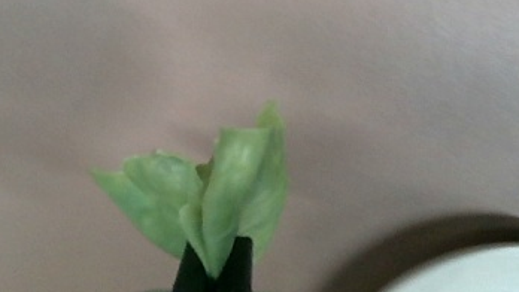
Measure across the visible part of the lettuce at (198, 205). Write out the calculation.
Actual span ≈ 4.5 cm
Endpoints: (139, 229), (285, 172)
Span in the image = sqrt((285 - 139)^2 + (229 - 172)^2) = 157 px
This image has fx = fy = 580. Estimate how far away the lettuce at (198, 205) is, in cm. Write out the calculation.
Depth = focal length * actual span / span in the image = 580 * 4.5 / 157 = 16.6 cm
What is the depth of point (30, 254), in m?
0.291
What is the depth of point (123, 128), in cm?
28.0
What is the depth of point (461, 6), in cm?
27.9
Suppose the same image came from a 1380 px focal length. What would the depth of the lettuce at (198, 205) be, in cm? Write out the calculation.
Depth = focal length * actual span / span in the image = 1380 * 4.5 / 157 = 39.6 cm
